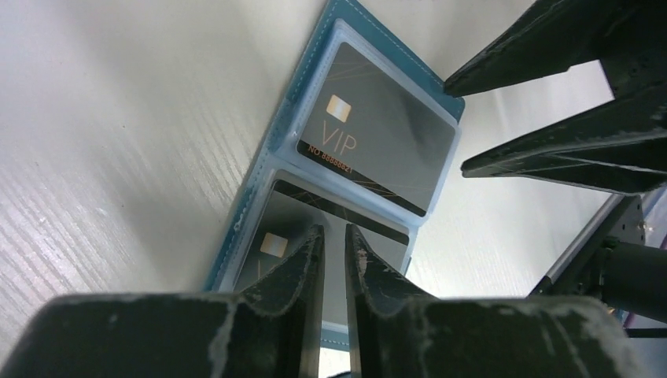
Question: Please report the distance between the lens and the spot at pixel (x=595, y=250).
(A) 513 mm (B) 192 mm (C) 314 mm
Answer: (C)

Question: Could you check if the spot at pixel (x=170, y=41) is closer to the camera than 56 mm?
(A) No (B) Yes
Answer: (A)

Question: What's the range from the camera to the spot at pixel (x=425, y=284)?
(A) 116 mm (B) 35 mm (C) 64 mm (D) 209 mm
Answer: (D)

